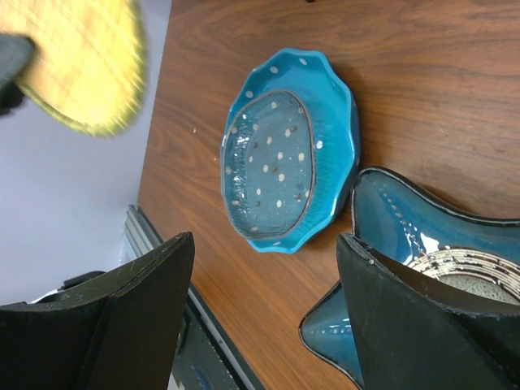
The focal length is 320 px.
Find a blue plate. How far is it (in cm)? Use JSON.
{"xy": [289, 150], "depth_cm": 31.5}
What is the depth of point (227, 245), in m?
0.418
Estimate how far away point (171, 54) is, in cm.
60.6
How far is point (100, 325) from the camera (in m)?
0.066
